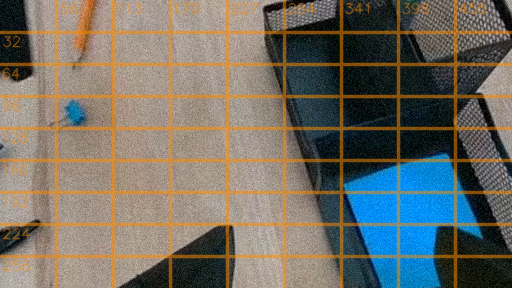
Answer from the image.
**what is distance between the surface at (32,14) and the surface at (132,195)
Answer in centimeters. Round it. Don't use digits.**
Seventeen centimetres.

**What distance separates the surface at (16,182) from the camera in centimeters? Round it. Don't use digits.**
Twenty-eight centimetres.

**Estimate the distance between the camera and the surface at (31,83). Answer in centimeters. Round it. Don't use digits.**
Thirty-one centimetres.

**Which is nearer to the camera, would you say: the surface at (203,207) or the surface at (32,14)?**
The surface at (203,207).

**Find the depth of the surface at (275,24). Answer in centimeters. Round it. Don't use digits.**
Twenty-nine centimetres.

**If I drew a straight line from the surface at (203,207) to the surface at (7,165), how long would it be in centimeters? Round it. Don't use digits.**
Thirteen centimetres.

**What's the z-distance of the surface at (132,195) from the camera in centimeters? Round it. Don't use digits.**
Twenty-eight centimetres.

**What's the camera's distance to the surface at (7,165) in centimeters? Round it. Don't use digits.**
Twenty-nine centimetres.

